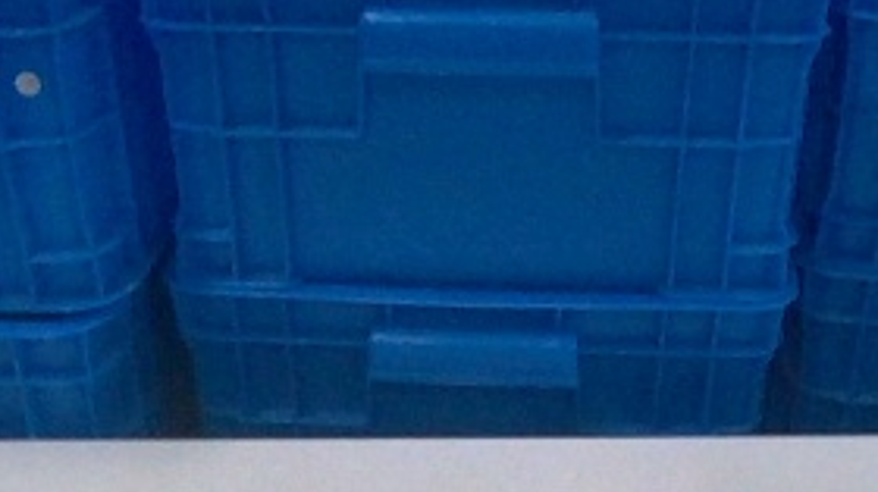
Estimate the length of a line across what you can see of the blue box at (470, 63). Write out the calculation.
True size ≈ 28.8 cm
Edge pixels: (163, 61), (806, 67)
Size in pixels = √((806 - 163)² + (67 - 61)²) = 643 px
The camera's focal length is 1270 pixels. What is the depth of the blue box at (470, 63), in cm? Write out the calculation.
Distance = focal length × true size / size in pixels = 1270 × 28.8 / 643 = 56.9 cm
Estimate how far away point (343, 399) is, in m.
0.655
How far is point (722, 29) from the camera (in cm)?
55.2
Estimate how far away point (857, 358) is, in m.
0.678
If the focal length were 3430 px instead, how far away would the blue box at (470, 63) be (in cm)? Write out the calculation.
Distance = focal length × true size / size in pixels = 3430 × 28.8 / 643 = 153.6 cm
